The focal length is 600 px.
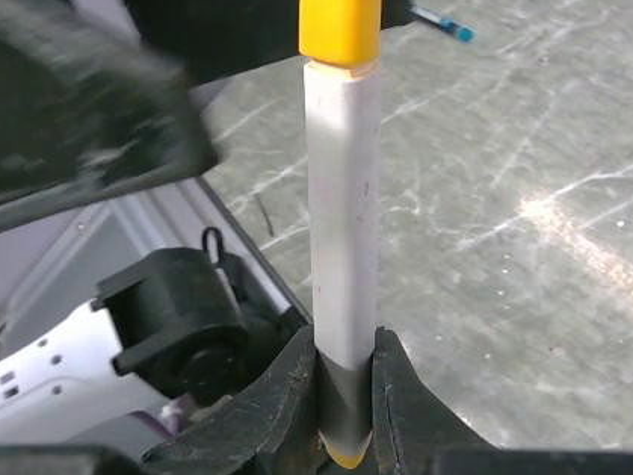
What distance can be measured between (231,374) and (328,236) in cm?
29.4

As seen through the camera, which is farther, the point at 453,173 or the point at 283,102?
the point at 283,102

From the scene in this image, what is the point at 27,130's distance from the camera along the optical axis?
8.3cm

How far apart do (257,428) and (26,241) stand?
64.2cm

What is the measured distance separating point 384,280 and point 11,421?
259 mm

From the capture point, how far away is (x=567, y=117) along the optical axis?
1.364ft

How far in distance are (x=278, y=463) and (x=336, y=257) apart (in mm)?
43

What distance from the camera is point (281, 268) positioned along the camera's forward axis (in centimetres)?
50.4

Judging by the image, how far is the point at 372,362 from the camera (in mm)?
121

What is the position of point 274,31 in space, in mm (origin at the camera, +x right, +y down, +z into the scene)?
(-10, -48, 143)

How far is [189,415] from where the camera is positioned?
19.58 inches

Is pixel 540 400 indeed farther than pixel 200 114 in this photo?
Yes

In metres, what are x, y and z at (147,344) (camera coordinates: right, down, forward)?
(-0.096, 0.061, 0.345)

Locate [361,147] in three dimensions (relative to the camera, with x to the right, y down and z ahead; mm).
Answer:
(8, -15, 98)

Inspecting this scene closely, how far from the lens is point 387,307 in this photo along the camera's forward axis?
441 mm

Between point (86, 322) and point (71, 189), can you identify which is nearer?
point (71, 189)

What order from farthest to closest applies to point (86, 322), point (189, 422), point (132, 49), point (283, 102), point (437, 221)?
point (283, 102) > point (189, 422) > point (437, 221) > point (86, 322) > point (132, 49)

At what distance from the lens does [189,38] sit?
0.16 m

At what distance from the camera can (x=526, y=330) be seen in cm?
38.2

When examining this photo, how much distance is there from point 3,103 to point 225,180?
1.609ft

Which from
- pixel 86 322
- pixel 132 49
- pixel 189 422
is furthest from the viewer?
pixel 189 422

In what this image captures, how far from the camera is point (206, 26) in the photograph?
15.2cm

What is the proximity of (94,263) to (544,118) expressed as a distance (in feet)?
1.49
